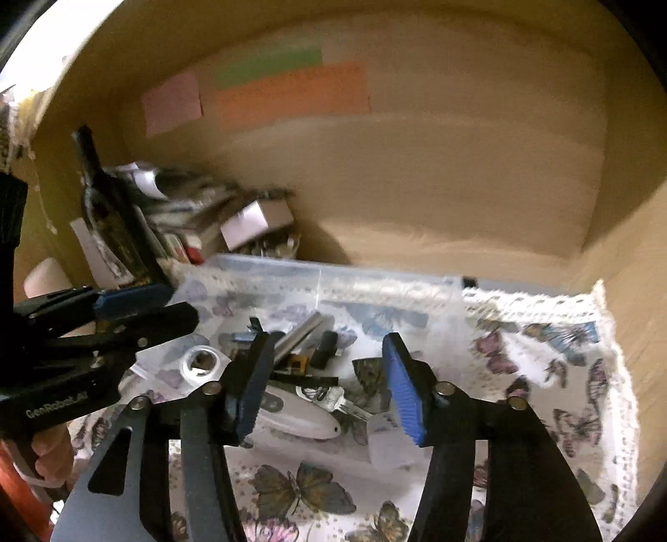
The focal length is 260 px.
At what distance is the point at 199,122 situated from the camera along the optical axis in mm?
300

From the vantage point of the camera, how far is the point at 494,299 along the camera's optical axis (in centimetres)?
25.3

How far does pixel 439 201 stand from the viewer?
0.920 feet

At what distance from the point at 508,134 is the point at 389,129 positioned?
13.9 cm

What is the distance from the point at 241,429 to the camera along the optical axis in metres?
0.07

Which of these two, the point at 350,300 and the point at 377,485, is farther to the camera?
the point at 350,300

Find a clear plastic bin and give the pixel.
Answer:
(333,271)

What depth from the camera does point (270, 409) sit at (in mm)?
179

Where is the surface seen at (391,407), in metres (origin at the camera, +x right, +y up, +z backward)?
(0.053, -0.107, -0.189)

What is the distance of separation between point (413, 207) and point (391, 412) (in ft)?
0.76

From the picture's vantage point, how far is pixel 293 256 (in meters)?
0.32

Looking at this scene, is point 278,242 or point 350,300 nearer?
point 350,300

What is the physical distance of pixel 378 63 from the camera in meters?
0.20

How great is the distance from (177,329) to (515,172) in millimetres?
347

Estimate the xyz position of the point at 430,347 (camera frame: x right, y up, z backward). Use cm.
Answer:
(10.1, -6.9, -23.1)

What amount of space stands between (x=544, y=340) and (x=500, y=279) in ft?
0.41

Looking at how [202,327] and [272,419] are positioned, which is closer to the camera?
[272,419]

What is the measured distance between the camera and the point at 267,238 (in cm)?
32.1
